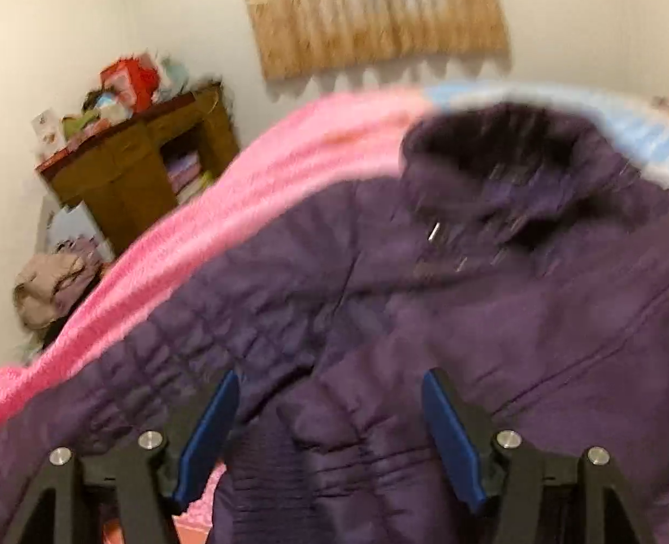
1. What's the depth of point (204, 531) in this frame? Use a full sentence.
Along the camera's viewing axis, point (204, 531) is 122mm out.
2. Depth check: which is nearer the camera, point (243, 116) or point (390, 208)? Use a full sentence.
Of point (390, 208) and point (243, 116), the one nearer the lens is point (390, 208).
3. Which of point (537, 202) or point (431, 317) is the shorter distance from the camera? Use a full sentence.
In this photo, of point (537, 202) and point (431, 317), the one closer to the camera is point (431, 317).
